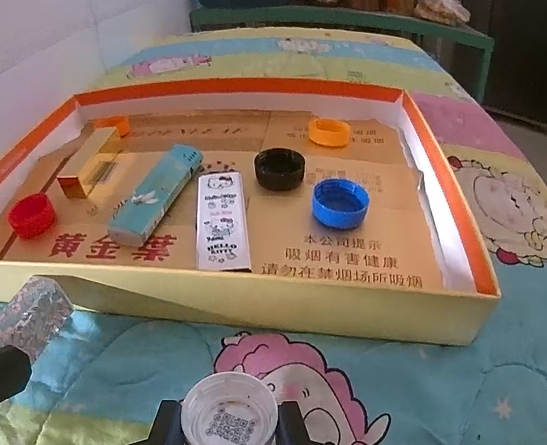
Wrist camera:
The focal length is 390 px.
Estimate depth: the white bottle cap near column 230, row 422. That's 4.2 in.
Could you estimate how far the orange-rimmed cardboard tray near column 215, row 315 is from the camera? About 6.1 in.
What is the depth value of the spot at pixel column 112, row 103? I'd estimate 13.2 in.
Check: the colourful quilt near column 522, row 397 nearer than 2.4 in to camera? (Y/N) N
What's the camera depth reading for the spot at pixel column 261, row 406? Close to 4.3 in.
